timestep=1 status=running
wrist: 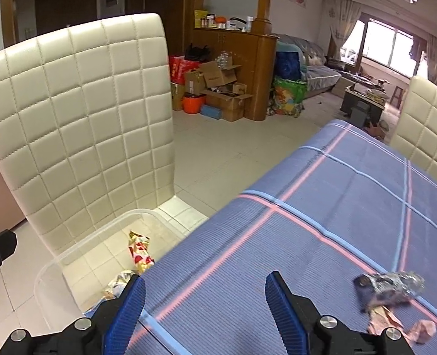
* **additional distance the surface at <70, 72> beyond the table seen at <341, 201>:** 6.9 cm
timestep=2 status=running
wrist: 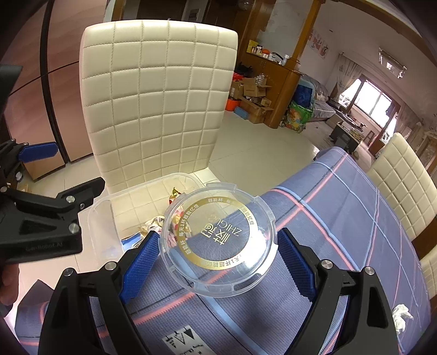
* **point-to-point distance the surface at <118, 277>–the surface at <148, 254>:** 2.9 cm
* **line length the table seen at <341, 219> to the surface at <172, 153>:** 46.3 cm
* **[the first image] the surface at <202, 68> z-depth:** 206.2 cm
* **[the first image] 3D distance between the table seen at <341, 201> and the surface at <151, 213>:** 32.2 cm
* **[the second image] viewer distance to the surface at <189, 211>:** 12.2 cm
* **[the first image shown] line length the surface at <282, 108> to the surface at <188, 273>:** 254.0 cm
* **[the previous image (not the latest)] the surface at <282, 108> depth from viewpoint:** 245.6 cm
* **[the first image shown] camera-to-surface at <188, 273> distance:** 17.3 cm
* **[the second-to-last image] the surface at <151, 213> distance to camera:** 42.6 cm
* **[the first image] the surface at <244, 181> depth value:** 152.4 cm
